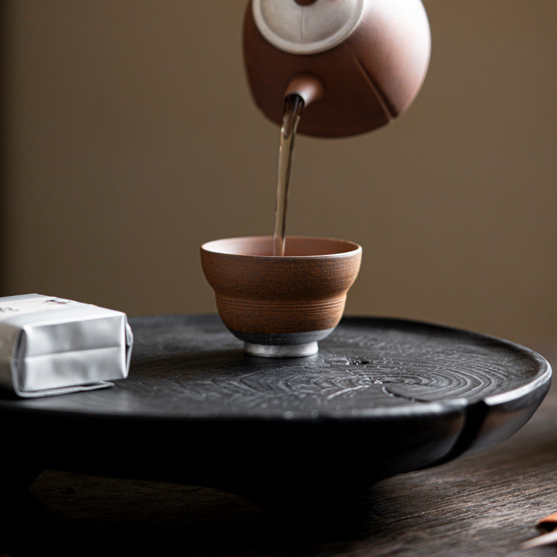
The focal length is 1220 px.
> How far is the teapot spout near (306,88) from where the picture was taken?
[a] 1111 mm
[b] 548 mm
[b]
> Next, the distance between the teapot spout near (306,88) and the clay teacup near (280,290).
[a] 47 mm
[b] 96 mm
[b]
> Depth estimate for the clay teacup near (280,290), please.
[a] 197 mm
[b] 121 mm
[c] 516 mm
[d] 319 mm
[c]
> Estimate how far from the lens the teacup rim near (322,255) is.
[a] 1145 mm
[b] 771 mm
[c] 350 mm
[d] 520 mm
[d]
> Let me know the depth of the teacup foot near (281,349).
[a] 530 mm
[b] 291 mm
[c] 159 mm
[a]
